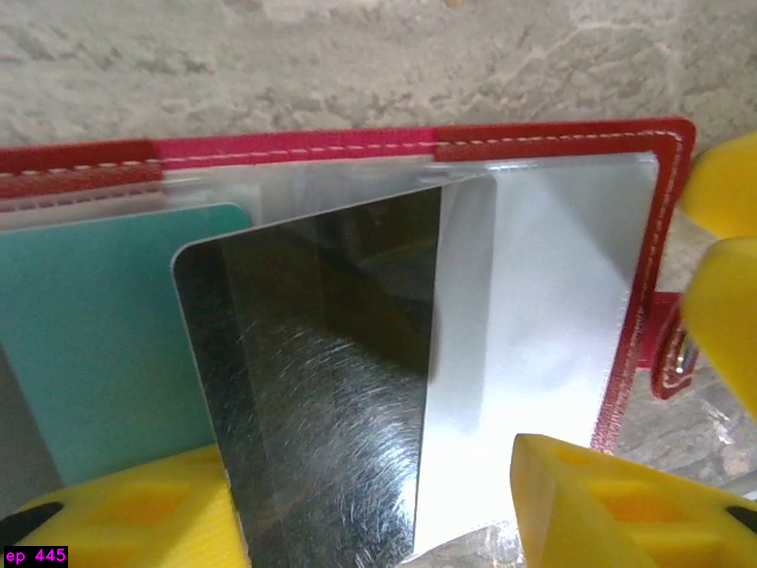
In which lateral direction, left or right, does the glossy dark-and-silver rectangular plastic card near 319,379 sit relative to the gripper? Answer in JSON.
{"answer": "left"}

